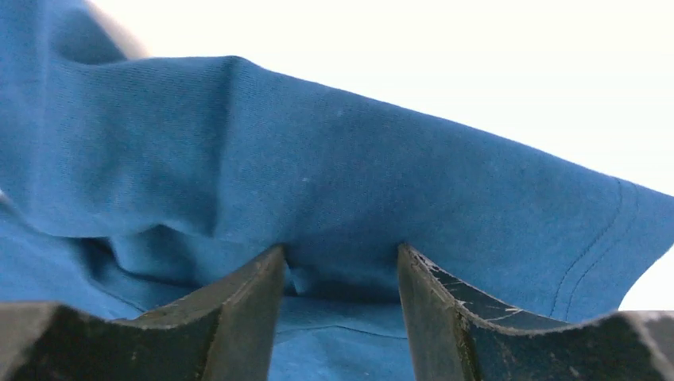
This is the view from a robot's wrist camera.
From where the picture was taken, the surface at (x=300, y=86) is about 121mm away.
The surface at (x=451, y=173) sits 129mm from the camera.
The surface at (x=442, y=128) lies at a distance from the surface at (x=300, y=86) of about 53mm.
